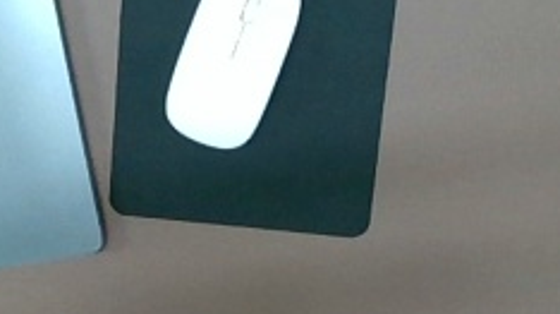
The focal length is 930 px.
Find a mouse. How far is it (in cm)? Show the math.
Pixel: (242, 27)
Edge pixels: (185, 36), (282, 71)
Apparent size = √((282 − 185)² + (71 − 36)²) = 103 px
Actual size ≈ 6.1 cm
Depth = focal length × actual size / apparent size = 930 × 6.1 / 103 = 55.1 cm
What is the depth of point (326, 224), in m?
0.581
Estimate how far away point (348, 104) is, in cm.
56.4
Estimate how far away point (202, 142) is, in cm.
57.1
